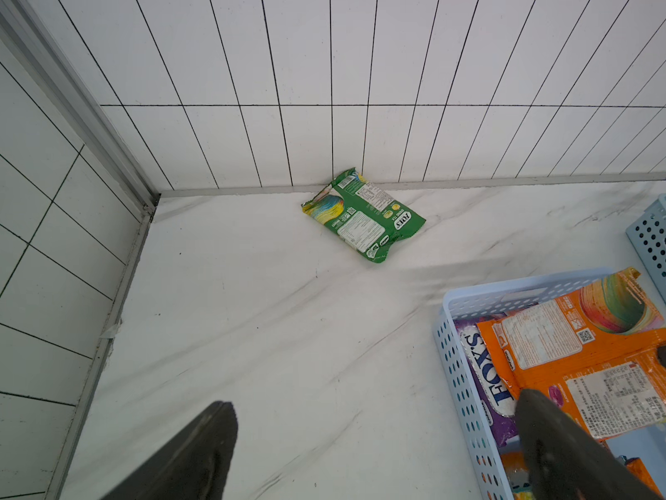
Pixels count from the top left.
Q1. nearer the camera? the spot at pixel (57, 410) or the spot at pixel (88, 282)
A1. The spot at pixel (57, 410)

Q2. Determine whether the spot at pixel (665, 482) is located at a distance greater than 12 centimeters from the camera. (yes/no)
A2. Yes

Q3. Kindly provide the distance between the spot at pixel (211, 193) and the spot at pixel (665, 482).
A3. ~73 centimeters

Q4. Say which is nearer to the lens: the spot at pixel (211, 193) or the spot at pixel (398, 95).
A4. The spot at pixel (398, 95)

Q5. camera to the spot at pixel (58, 388) distance pls
A5. ~36 centimeters

Q6. How far is the spot at pixel (540, 75) from where the picture was taken?
A6. ~39 centimeters

